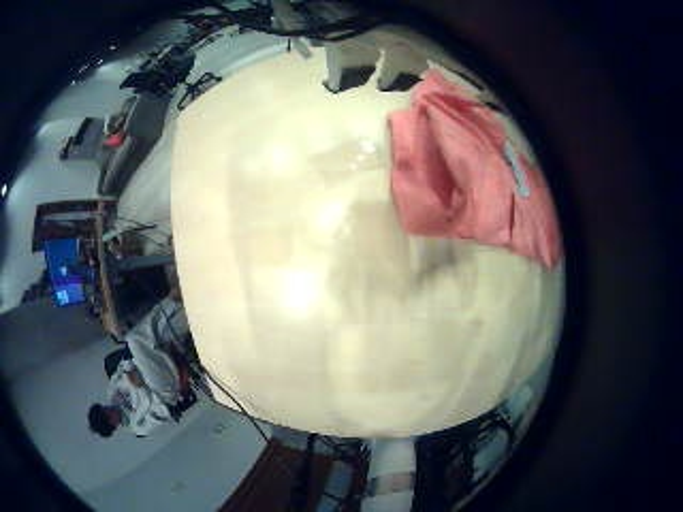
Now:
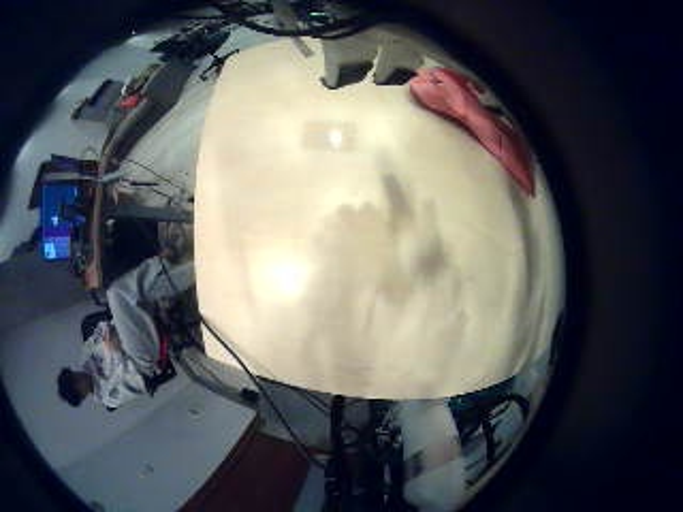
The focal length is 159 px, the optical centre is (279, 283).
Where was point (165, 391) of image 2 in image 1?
[189, 415]
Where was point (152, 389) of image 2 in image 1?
[177, 415]
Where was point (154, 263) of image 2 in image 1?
[166, 306]
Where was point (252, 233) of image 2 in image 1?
[227, 327]
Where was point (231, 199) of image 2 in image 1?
[207, 299]
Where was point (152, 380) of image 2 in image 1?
[176, 407]
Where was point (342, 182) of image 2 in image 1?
[283, 294]
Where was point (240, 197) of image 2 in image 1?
[212, 298]
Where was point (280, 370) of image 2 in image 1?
[267, 413]
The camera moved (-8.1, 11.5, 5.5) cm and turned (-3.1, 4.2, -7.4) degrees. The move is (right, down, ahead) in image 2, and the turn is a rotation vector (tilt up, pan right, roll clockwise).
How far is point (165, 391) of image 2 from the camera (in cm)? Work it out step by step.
Match in image 1: (189, 415)
Lens distortion: too large to triangulate
Estimated depth ≈ 130.0 cm
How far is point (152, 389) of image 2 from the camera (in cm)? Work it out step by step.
Match in image 1: (177, 415)
Lens distortion: too large to triangulate
Estimated depth ≈ 77.1 cm
